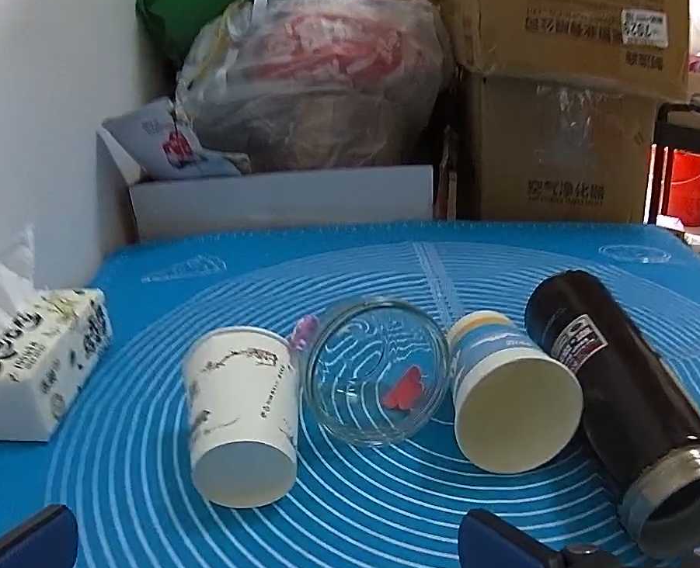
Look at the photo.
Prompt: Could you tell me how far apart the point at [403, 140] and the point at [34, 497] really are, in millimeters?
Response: 590mm.

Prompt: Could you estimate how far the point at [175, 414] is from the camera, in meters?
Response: 0.357m.

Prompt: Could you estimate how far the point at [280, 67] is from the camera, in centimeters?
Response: 70.3cm.

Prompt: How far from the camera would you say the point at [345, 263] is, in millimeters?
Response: 580mm.

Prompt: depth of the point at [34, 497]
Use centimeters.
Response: 28.3cm.

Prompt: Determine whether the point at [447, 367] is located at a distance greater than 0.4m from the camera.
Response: No.

